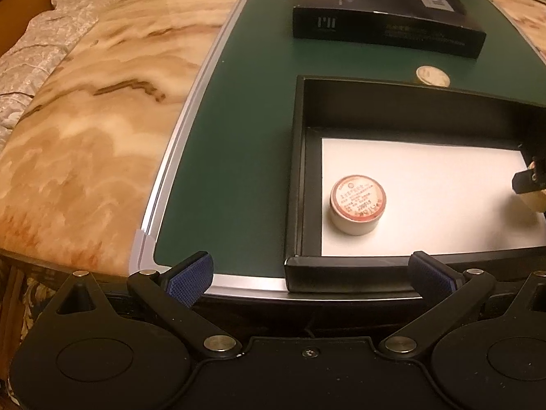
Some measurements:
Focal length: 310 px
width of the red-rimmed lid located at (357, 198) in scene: 3.9 cm
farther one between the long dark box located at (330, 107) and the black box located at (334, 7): The black box
